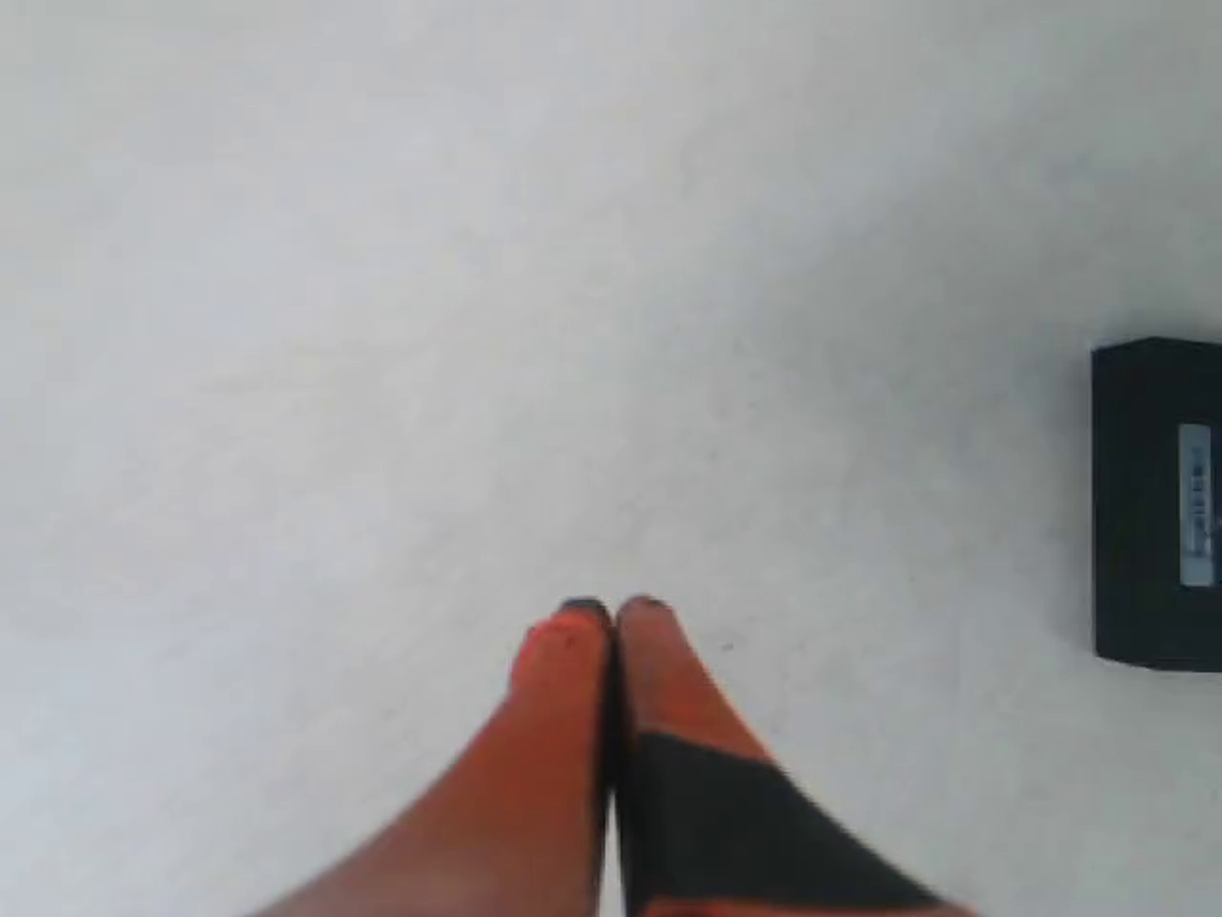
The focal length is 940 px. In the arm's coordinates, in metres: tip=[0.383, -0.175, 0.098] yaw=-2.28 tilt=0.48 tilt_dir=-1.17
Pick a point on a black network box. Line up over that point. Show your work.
Black network box: pixel (1156, 386)
Where the gripper would land: (510, 576)
Error right in the image: about 0.162 m
Error up in the image: about 0.047 m
Image right, in the arm's axes = (cos(yaw), sin(yaw)) = (cos(-2.28), sin(-2.28)) = (-0.651, -0.759)
Image up, in the arm's axes = (-sin(yaw), cos(yaw)) = (0.759, -0.651)
Move = error right * image right + error up * image up = 0.162 * (-0.651, -0.759) + 0.047 * (0.759, -0.651) = (-0.070, -0.154) m
Target = tip + move = (0.383, -0.175) + (-0.070, -0.154) = (0.313, -0.329) m
Length of the move = sqrt((-0.070)^2 + (-0.154)^2) = 0.169 m
Lined up before moving (within 0.02 m)? 0.169 >= 0.02, so no
